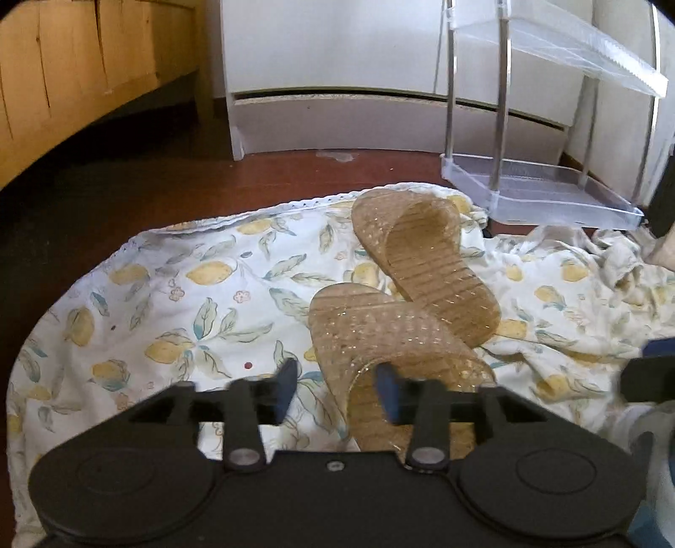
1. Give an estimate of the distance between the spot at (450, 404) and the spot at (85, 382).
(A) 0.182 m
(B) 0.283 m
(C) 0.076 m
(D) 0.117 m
B
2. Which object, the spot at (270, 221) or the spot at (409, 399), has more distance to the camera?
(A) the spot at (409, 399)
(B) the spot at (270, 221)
B
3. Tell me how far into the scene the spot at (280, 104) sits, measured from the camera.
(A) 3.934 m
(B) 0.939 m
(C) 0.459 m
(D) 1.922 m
C
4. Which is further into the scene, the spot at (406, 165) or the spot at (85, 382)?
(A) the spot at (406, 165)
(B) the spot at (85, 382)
A
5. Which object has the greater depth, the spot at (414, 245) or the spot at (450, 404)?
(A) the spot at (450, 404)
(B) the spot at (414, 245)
B
